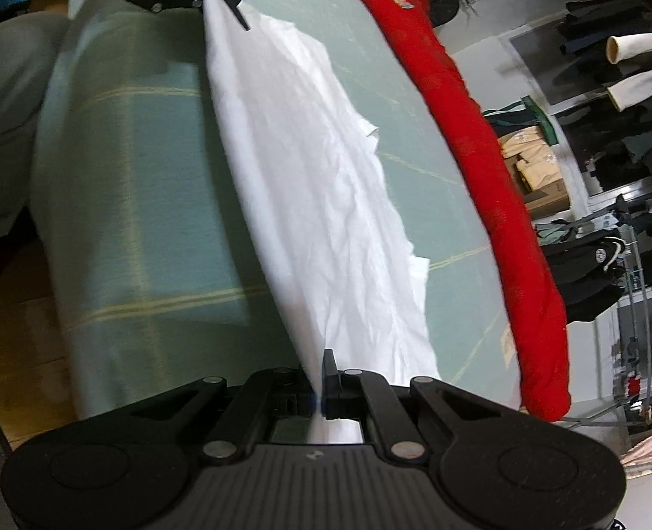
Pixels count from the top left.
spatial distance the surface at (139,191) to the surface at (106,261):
5 centimetres
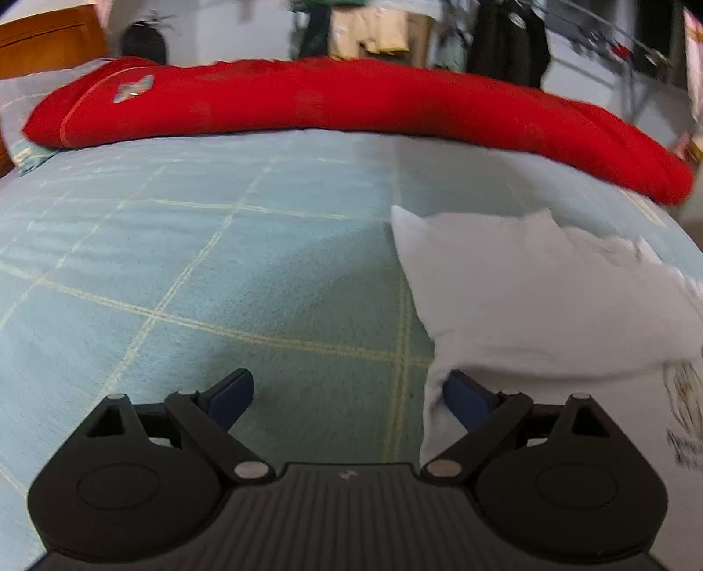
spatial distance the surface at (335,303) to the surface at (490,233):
17 centimetres
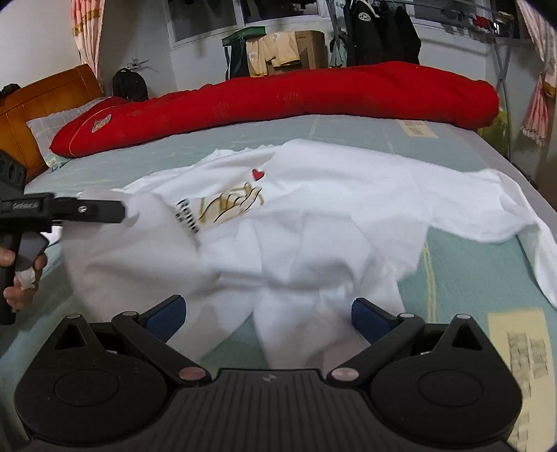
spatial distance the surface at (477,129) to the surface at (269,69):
146 centimetres
